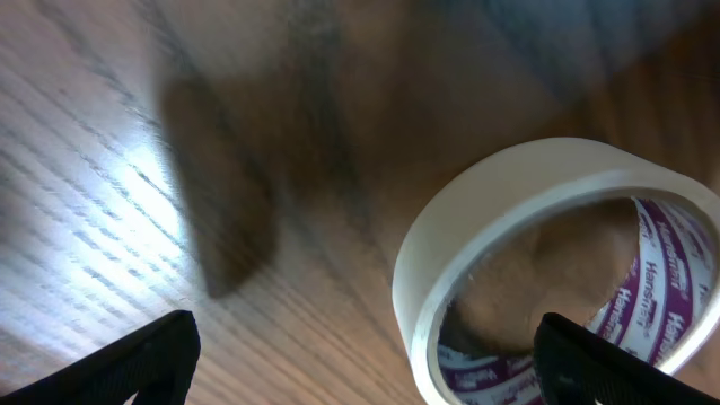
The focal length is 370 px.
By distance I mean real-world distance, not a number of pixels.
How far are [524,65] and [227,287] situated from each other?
0.10m

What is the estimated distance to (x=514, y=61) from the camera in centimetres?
8.9

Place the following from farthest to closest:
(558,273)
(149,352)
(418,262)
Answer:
(558,273), (418,262), (149,352)

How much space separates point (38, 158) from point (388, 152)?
8.3cm

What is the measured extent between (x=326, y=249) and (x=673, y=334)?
10.7 centimetres

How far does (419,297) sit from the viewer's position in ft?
0.30

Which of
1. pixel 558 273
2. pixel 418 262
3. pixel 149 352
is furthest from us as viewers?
pixel 558 273

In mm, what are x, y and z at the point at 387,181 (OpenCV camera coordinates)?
(7, -6, 99)

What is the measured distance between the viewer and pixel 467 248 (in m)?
0.08

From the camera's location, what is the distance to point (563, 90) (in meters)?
0.09

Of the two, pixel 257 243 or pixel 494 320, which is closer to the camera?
pixel 257 243

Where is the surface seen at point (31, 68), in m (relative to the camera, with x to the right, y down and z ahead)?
(-0.069, -0.028, 0.077)

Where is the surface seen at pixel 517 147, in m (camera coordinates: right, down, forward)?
(0.042, -0.015, 0.098)

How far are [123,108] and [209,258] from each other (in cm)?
4.3

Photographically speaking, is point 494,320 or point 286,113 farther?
point 494,320

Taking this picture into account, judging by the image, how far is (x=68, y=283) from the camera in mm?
99

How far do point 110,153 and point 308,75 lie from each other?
0.05m

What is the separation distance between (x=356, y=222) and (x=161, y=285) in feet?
0.19

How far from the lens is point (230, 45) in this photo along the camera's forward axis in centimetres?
8.0

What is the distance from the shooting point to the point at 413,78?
88 mm

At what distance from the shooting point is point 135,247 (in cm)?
9.7

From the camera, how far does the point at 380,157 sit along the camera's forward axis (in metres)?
0.10

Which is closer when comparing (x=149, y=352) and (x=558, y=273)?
(x=149, y=352)
